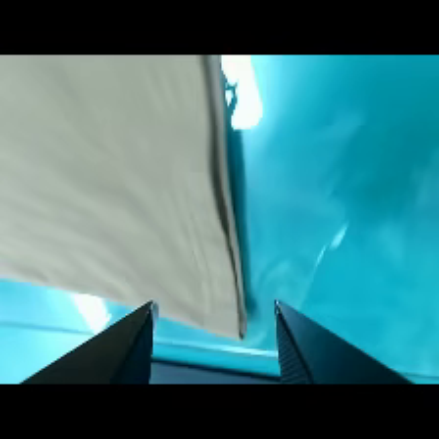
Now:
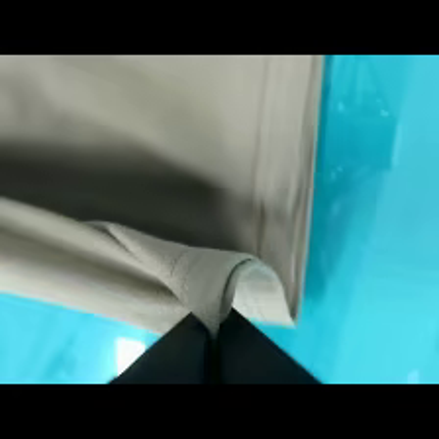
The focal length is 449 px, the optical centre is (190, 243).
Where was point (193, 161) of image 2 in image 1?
out of view
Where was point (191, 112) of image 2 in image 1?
out of view
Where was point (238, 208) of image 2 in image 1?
out of view
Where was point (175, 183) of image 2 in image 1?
out of view
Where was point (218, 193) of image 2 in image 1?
out of view
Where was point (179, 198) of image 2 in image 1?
out of view
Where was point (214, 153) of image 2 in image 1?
out of view
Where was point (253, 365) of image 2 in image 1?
on the gripper
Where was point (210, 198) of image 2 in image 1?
out of view
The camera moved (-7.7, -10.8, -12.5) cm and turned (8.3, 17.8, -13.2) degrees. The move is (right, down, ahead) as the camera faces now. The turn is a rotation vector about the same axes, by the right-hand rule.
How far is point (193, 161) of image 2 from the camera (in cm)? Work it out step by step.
Match in image 1: out of view, so can't triangulate
Depth by eye ≈ 22.8 cm
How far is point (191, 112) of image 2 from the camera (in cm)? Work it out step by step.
Match in image 1: out of view, so can't triangulate
Depth by eye ≈ 22.2 cm
